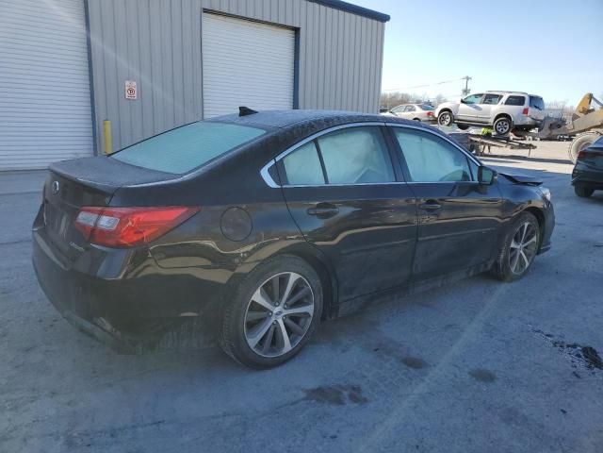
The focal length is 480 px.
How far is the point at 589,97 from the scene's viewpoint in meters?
18.3

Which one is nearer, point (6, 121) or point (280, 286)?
point (280, 286)

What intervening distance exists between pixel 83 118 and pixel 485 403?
11061 millimetres

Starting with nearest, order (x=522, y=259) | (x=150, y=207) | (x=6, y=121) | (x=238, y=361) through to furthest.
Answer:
(x=150, y=207) → (x=238, y=361) → (x=522, y=259) → (x=6, y=121)

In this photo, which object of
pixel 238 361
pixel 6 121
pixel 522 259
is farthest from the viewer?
pixel 6 121

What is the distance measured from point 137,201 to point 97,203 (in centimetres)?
25

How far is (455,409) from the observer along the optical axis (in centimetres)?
271

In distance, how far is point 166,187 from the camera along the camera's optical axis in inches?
101

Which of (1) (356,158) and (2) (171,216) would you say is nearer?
(2) (171,216)

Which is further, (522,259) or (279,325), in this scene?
(522,259)

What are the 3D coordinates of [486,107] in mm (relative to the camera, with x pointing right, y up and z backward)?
(8673, 5583, -22531)

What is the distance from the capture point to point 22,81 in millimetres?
10438

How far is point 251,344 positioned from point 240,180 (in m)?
0.99

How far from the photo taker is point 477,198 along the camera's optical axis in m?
4.16

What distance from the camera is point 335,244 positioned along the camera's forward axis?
10.3 ft

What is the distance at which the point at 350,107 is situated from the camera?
1630cm

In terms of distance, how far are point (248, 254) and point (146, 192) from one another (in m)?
0.65

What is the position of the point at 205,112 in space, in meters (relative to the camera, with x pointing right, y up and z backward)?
(-2.61, 3.10, -13.15)

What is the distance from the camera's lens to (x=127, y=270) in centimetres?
244

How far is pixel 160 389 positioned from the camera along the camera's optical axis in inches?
110

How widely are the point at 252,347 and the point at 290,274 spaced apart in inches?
19.8

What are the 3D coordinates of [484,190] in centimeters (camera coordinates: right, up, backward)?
(163, 32, -427)

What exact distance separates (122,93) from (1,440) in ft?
33.9
